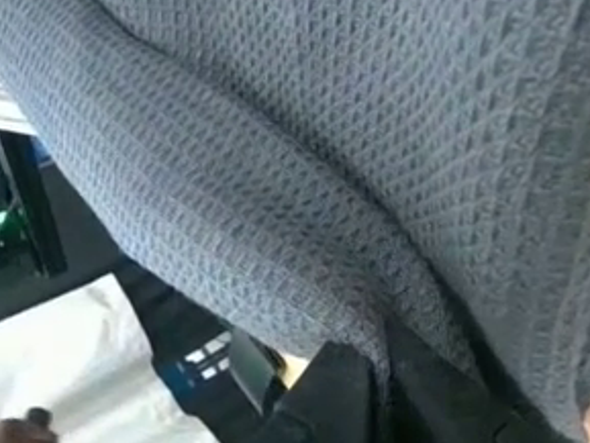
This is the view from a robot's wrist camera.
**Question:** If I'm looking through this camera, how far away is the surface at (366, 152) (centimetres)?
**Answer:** 12 centimetres

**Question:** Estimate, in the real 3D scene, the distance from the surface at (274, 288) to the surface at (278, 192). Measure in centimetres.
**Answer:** 2 centimetres

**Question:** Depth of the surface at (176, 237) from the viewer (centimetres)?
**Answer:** 13 centimetres

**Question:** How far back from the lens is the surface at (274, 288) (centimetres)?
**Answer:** 12 centimetres

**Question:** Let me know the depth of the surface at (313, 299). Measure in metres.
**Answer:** 0.11 metres

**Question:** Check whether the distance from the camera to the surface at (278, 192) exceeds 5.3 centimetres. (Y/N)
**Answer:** Y

